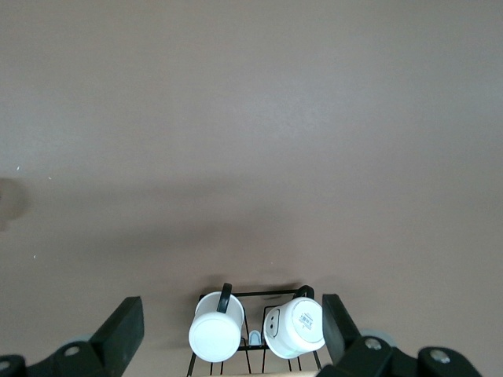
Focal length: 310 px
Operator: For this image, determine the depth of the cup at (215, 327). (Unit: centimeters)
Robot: 49.5 centimeters.
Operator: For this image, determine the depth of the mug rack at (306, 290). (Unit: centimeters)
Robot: 57.6 centimeters.
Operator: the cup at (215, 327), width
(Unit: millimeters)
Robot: 79 millimeters.
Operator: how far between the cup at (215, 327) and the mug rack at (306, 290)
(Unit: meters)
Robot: 0.185 meters.
